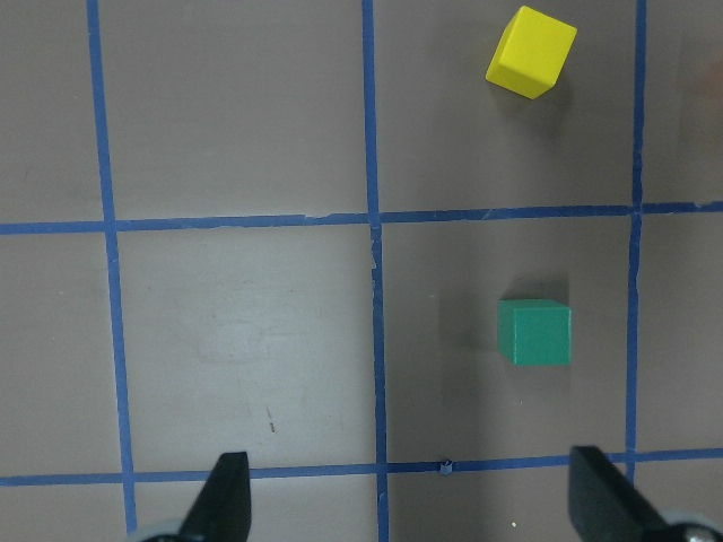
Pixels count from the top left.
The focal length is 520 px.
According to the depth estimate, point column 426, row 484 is 50.3 centimeters from the camera.
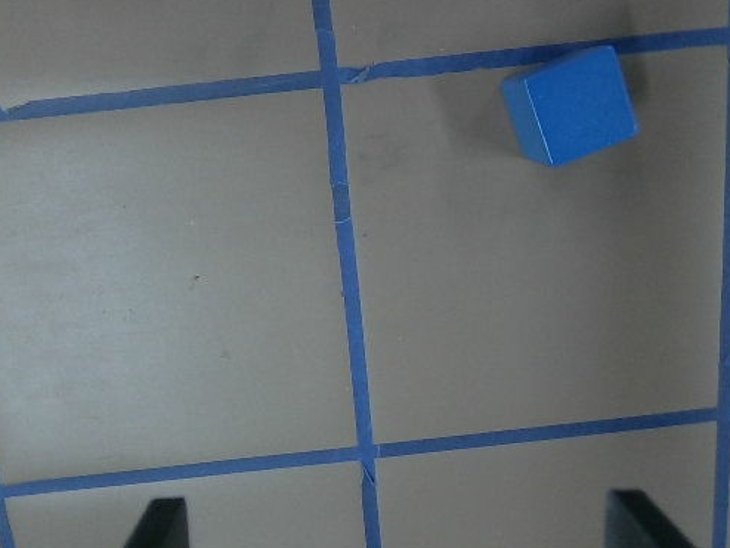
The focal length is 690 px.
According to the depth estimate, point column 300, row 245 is 41.6 centimeters from the camera.
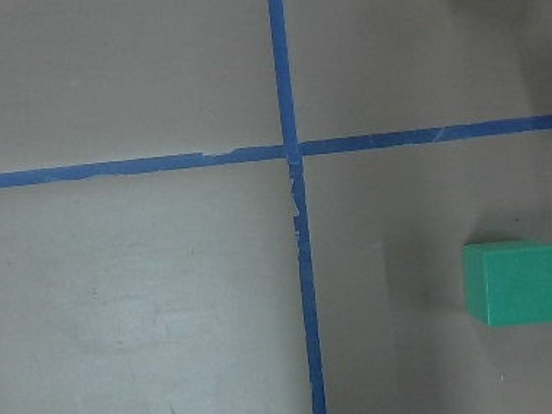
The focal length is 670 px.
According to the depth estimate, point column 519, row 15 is 47.5 centimeters from the camera.
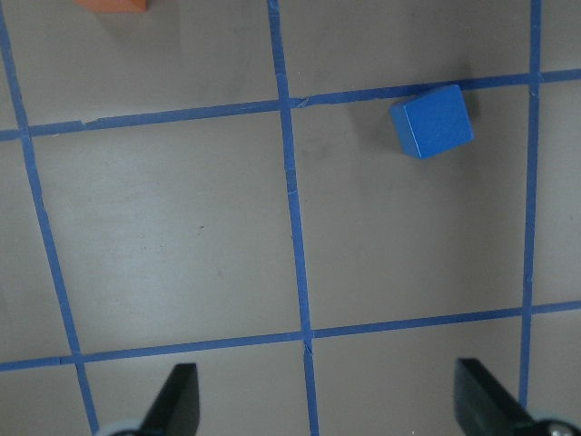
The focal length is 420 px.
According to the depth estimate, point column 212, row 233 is 42.2 centimeters from the camera.
